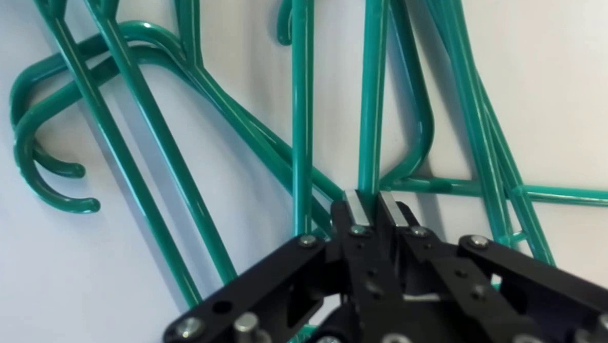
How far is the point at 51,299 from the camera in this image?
223 millimetres

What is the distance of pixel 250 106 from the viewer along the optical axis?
0.599 feet

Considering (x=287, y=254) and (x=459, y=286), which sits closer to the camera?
(x=459, y=286)

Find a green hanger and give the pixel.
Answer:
(372, 105)

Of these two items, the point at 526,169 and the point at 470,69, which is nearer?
the point at 470,69

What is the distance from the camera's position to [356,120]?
0.605ft

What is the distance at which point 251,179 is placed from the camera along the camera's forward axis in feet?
0.64

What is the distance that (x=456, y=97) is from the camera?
180 millimetres

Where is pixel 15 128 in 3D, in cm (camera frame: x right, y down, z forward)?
(-15.3, -2.3, 18.4)

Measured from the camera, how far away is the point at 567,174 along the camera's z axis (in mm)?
188

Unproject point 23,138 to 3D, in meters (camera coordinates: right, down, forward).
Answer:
(-0.146, -0.017, 0.181)

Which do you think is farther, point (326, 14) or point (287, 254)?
point (326, 14)

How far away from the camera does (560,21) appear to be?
0.550ft

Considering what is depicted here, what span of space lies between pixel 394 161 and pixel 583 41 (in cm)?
10.4

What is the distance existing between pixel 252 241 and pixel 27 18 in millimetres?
163

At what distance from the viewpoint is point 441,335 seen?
8.0 cm

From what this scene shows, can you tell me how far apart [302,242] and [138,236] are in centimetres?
13.4

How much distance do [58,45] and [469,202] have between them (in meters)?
0.23
